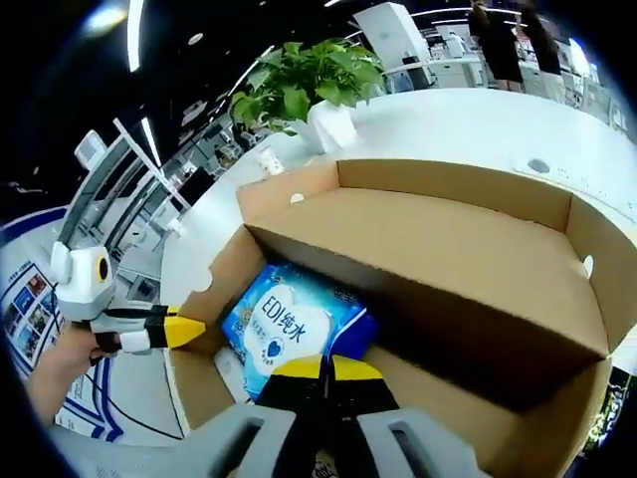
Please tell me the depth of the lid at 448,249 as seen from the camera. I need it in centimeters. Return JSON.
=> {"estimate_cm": 10.2}
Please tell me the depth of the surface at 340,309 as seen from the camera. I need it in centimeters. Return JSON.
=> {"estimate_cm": 13.9}
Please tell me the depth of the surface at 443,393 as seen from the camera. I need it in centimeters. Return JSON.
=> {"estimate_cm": 10.9}
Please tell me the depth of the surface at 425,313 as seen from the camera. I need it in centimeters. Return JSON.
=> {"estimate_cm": 9.9}
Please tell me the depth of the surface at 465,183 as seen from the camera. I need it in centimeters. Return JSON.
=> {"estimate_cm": 16.7}
